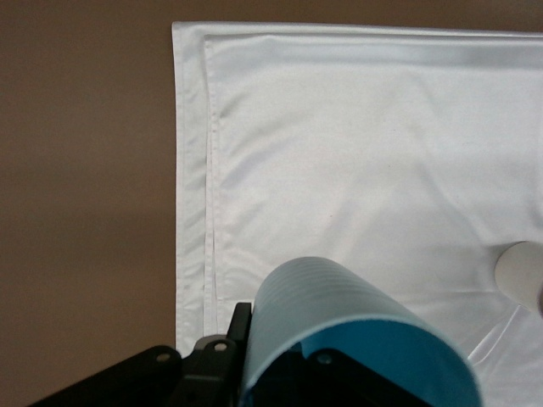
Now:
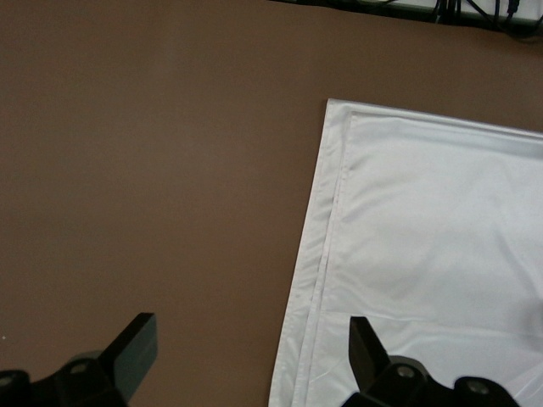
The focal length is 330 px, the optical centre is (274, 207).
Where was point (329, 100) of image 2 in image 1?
[173, 24]
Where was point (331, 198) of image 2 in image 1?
[203, 159]
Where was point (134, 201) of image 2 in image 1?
out of view
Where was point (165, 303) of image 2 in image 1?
[27, 319]
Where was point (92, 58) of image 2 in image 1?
out of view
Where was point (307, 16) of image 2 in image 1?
out of view
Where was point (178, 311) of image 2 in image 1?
[46, 326]
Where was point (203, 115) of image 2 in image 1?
[13, 71]
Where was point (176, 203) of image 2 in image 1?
[10, 194]
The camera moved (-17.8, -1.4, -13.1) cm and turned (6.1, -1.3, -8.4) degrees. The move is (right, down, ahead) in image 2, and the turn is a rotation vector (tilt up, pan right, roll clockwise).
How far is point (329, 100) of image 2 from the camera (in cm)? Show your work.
Match in image 1: (173, 24)
Lens distortion: small
With the camera's turn undone = (173, 24) rotated by (-6.1, 1.3, 8.4) degrees = (210, 57)
Shift in x = 210 - 329 = -119 px
Pixels from centre = 210 - 274 = -64 px
Depth = (focal length * move right - pixels from centre * move ahead) / shift = (330 * (-17.8) - (-64) * (-13.1)) / (-119) = (-5874 - 838.4) / (-119) = -6712.4 / (-119) = 56.4 cm
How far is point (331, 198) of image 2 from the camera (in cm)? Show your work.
Match in image 1: (203, 159)
Lens distortion: small
With the camera's turn undone = (203, 159) rotated by (-6.1, 1.3, 8.4) degrees = (217, 185)
Shift in x = 217 - 331 = -114 px
Pixels from centre = 217 - 274 = -57 px
Depth = (focal length * move right - pixels from centre * move ahead) / shift = (330 * (-17.8) - (-57) * (-13.1)) / (-114) = (-5874 - 746.7) / (-114) = -6620.7 / (-114) = 58.1 cm
